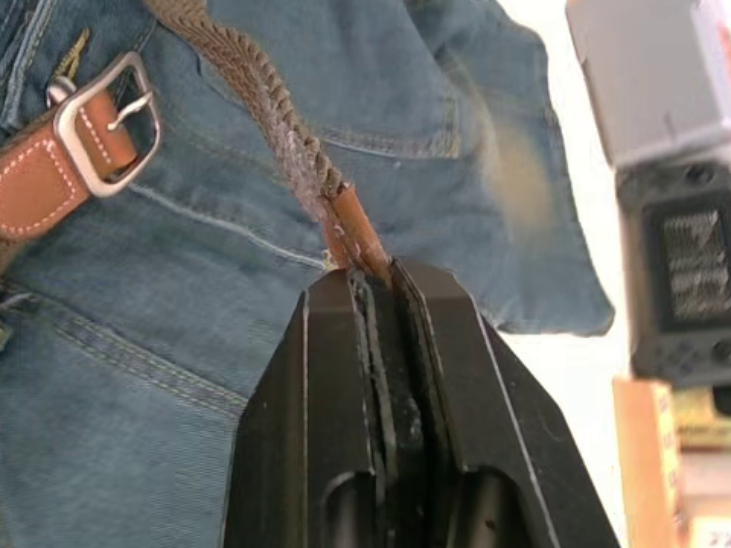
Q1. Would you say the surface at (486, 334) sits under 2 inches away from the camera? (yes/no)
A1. No

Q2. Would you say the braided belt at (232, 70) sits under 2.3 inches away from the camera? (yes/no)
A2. No

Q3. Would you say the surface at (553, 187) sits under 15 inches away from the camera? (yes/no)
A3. No

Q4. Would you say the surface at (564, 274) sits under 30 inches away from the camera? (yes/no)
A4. Yes

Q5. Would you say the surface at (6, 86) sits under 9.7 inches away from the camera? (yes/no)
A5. Yes

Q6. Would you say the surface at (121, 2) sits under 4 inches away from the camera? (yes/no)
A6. No

